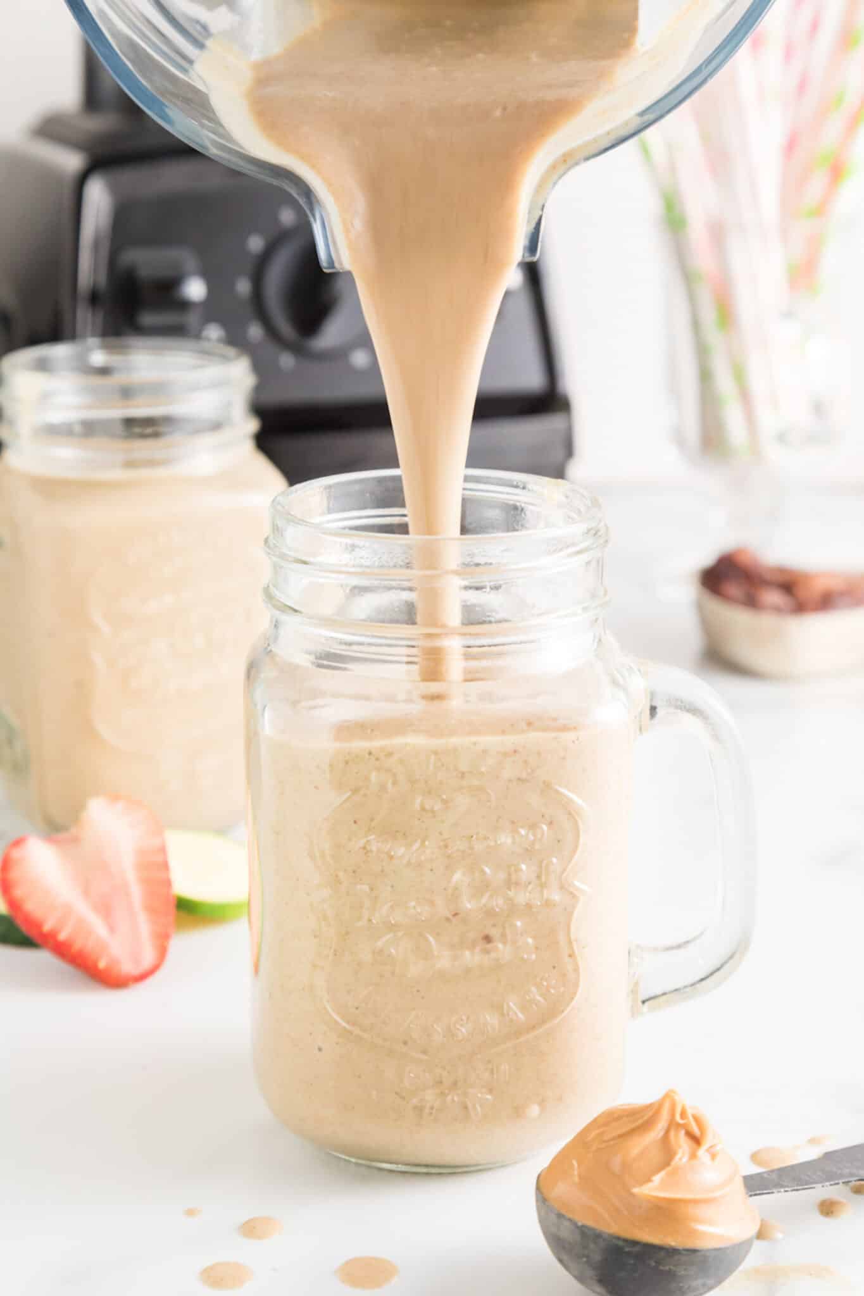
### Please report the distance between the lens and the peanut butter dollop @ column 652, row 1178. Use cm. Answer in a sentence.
The peanut butter dollop @ column 652, row 1178 sits about 45.9 centimetres away.

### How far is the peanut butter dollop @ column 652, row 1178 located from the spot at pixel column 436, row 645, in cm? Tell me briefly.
Just about 11.2 centimetres.

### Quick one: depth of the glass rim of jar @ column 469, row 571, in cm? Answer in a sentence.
The depth is 49.1 centimetres.

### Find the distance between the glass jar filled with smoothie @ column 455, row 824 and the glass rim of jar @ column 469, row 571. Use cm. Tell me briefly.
Roughly 4.9 centimetres.

